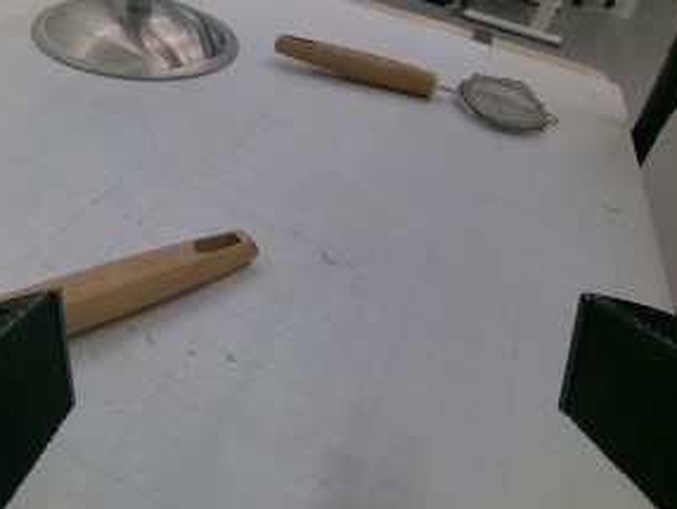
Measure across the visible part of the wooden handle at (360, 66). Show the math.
Actual span ≈ 11.9 cm
Edges: (275, 43), (433, 86)
Span in the image = √((433 - 275)² + (86 - 43)²) = 164 px
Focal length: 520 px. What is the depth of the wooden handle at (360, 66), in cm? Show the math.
Distance = focal length × actual span / span in the image = 520 × 11.9 / 164 = 37.7 cm
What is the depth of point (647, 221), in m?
0.312
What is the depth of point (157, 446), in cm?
16.5
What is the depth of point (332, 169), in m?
0.296
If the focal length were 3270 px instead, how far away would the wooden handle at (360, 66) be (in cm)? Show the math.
Distance = focal length × actual span / span in the image = 3270 × 11.9 / 164 = 237.3 cm
